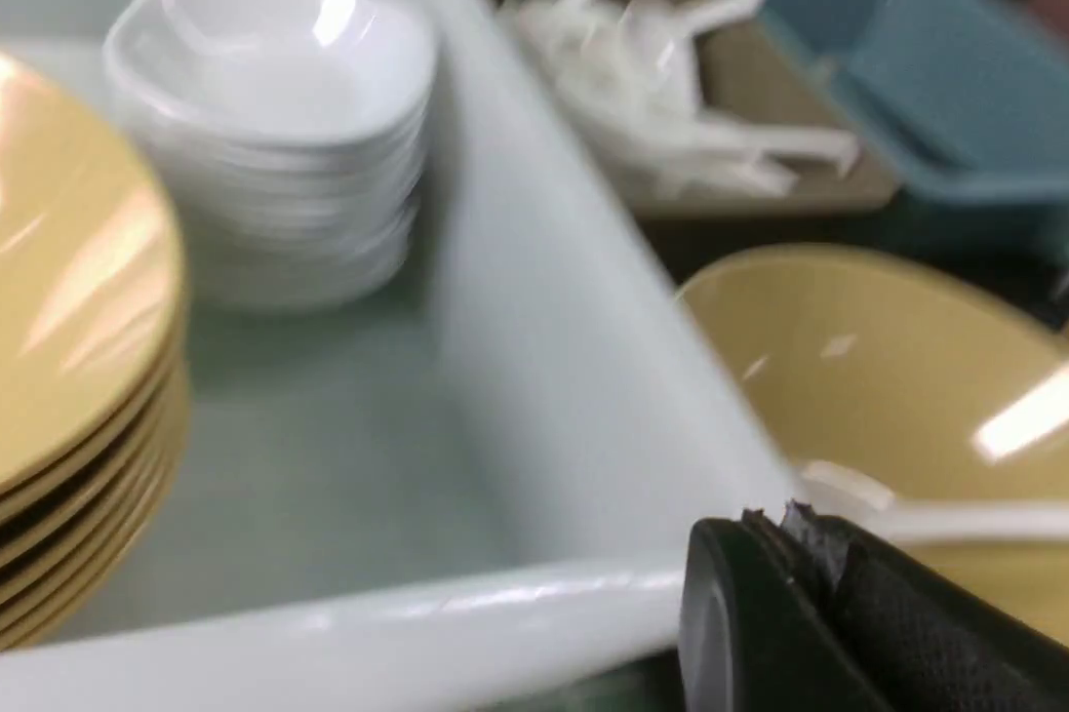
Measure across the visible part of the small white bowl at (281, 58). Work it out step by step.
True size ≈ 13.0 cm
Edges: (106, 51), (435, 68)
Size in the image = √((435 − 106)² + (68 − 51)²) = 329 px
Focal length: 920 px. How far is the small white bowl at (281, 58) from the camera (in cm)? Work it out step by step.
Depth = focal length × true size / size in the image = 920 × 13.0 / 329 = 36.4 cm
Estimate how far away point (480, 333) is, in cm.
41.8
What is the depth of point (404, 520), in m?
0.397
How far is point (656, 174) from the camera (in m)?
0.510
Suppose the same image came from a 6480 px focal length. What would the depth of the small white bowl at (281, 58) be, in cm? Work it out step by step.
Depth = focal length × true size / size in the image = 6480 × 13.0 / 329 = 256.0 cm
